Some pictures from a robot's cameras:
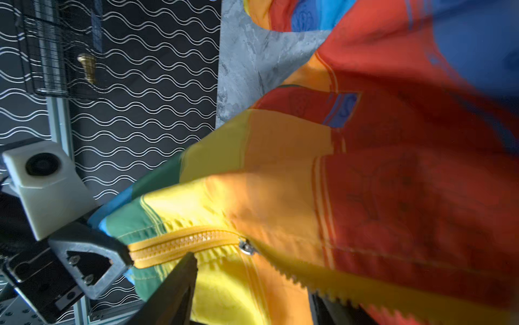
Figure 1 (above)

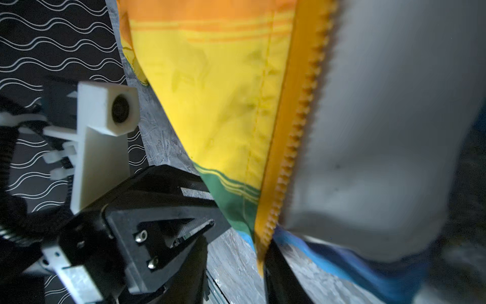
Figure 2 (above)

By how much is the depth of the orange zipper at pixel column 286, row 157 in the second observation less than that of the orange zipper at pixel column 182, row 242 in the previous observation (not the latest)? 0.050 metres
